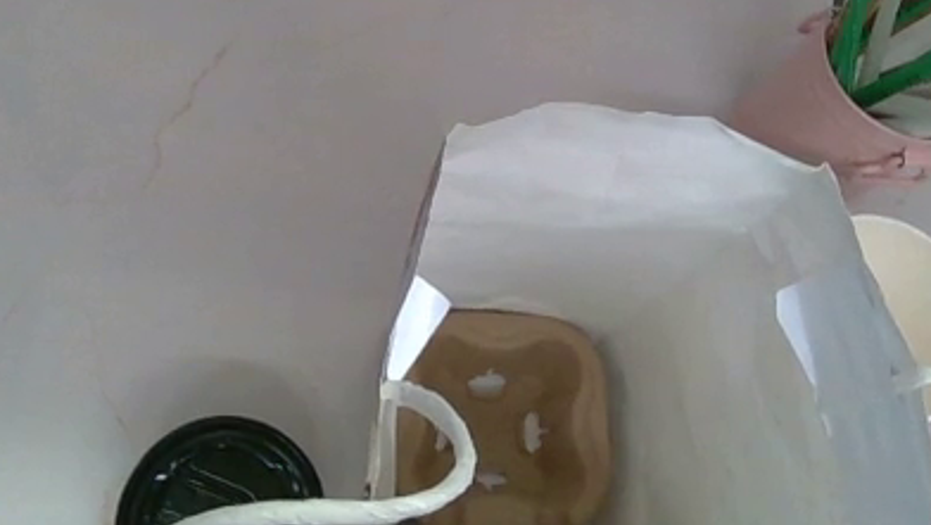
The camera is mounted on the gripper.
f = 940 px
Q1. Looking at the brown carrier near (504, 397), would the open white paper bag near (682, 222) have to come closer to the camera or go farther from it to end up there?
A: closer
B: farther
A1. B

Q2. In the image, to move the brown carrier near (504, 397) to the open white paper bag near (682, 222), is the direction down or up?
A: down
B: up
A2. B

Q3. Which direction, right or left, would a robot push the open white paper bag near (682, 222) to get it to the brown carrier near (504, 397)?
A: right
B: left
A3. B

